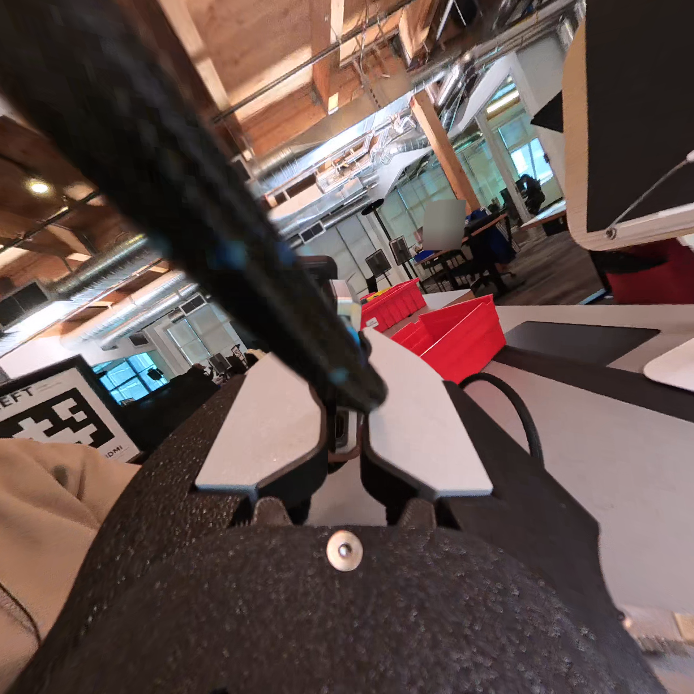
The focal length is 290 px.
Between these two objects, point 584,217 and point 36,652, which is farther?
point 584,217

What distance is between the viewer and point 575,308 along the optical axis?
0.553 meters

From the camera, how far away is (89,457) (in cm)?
37.5

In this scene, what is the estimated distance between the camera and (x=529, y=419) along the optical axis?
290mm

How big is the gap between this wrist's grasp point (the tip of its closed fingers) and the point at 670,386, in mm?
362

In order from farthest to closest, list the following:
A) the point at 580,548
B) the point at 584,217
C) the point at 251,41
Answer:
1. the point at 251,41
2. the point at 584,217
3. the point at 580,548

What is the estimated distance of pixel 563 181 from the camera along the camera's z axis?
4.191m

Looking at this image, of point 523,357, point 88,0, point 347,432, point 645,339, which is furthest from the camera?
point 523,357

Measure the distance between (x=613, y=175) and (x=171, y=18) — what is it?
2982 millimetres

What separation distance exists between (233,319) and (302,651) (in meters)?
0.050

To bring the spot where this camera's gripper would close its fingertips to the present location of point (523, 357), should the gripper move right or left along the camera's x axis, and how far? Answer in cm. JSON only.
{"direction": "right", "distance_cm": 30.0}

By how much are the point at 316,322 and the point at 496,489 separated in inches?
2.09

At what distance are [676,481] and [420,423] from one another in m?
0.279

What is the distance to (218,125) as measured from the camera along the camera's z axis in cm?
344.6

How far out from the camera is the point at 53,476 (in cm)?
32.8

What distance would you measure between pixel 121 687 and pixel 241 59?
4210 millimetres

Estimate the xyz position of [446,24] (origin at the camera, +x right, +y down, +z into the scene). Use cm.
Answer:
(124.8, -402.8, 363.5)

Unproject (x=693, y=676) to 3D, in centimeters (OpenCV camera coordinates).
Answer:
(17.0, 16.2, 14.3)

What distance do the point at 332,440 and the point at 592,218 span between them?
37.0cm

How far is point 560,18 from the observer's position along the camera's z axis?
3.582 m

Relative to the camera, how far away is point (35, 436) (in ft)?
2.043

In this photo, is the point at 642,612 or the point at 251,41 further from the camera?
the point at 251,41

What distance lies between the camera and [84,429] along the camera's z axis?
68.7 cm

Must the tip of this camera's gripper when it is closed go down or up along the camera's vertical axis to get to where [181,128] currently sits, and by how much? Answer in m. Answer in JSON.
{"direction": "up", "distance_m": 0.021}

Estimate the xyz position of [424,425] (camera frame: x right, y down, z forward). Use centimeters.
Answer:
(2.1, 2.1, 7.8)

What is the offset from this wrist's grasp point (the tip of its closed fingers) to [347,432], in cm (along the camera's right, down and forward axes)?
(0.1, 5.4, 1.2)

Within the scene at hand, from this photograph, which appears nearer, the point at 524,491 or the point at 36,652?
the point at 36,652
